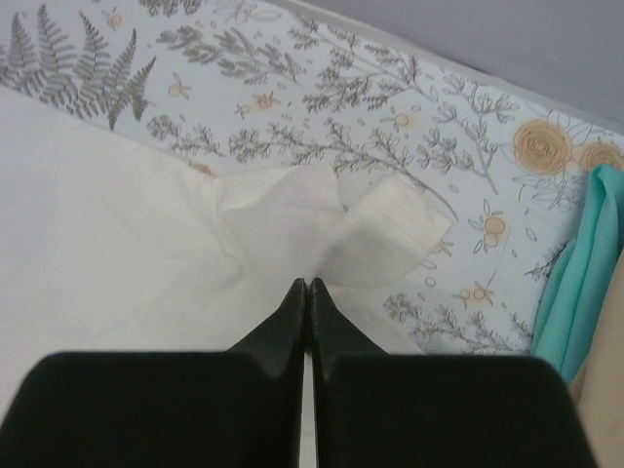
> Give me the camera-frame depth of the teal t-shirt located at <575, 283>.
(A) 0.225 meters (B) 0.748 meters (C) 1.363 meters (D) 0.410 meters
A
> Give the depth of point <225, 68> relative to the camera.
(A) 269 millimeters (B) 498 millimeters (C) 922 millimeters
A
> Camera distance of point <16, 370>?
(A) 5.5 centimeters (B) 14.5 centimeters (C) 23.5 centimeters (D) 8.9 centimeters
C
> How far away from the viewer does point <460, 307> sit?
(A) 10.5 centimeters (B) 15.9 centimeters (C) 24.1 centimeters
C
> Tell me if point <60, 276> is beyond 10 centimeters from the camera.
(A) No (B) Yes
B
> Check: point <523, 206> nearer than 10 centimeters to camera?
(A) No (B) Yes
A
